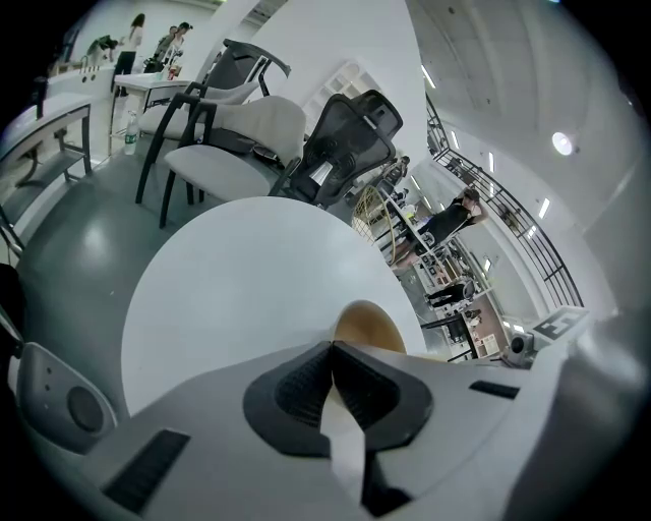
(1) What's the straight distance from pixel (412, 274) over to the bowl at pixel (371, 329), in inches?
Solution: 159.1 inches
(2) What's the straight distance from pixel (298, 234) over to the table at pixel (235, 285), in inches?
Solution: 5.0 inches
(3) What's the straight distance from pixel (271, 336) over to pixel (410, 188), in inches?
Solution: 224.3 inches
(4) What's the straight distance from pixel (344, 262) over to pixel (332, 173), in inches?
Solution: 36.7 inches
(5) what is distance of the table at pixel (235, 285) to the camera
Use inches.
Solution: 5.2 inches
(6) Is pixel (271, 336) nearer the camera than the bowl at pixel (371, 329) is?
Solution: yes
